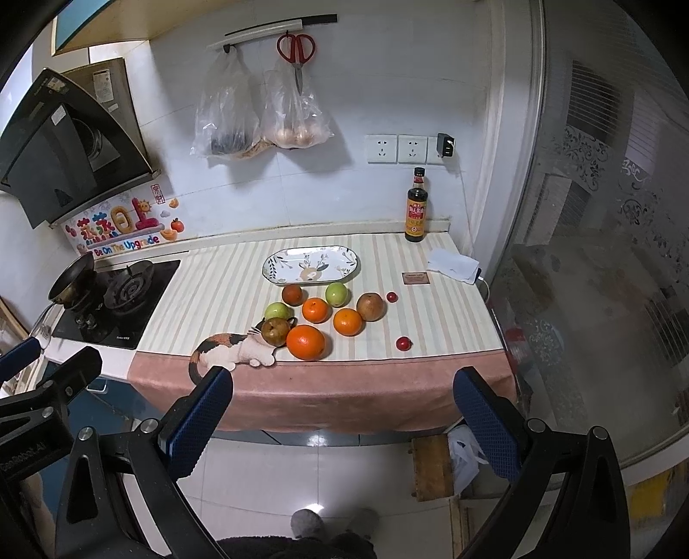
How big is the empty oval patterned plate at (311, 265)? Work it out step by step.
Actual size ≈ 28.5 cm
Opposite edges: (262, 270), (360, 262)
Apparent size = √((360 − 262)² + (270 − 262)²) = 98 px
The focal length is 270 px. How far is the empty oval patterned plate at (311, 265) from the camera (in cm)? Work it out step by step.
Distance from the camera = focal length × actual size / apparent size = 270 × 28.5 / 98 = 78.5 cm
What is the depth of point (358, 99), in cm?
56.6
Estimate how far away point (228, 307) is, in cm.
68.4
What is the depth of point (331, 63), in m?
0.486
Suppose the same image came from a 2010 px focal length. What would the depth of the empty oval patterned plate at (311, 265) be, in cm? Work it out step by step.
Distance from the camera = focal length × actual size / apparent size = 2010 × 28.5 / 98 = 584.5 cm
